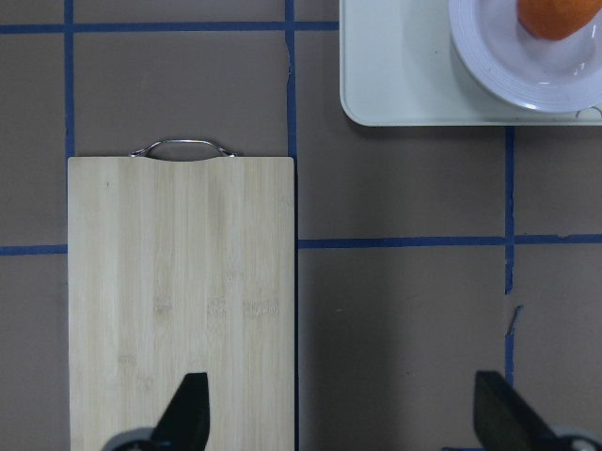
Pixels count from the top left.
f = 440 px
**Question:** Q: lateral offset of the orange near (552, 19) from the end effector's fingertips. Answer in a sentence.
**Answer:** The lateral shift required before the jaws line up with the orange near (552, 19) is 0.232 meters right.

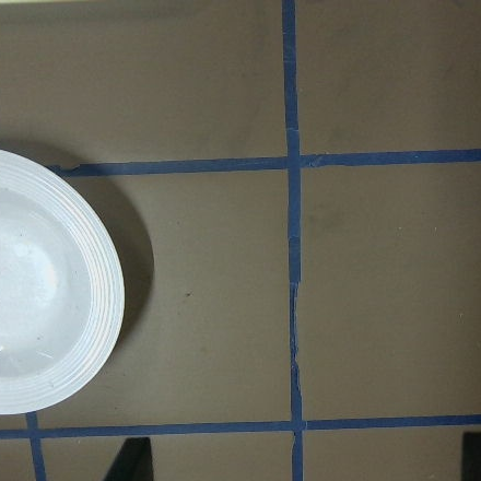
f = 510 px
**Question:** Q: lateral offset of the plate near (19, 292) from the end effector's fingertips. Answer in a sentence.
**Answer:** The lateral shift required before the jaws line up with the plate near (19, 292) is 0.224 meters left.

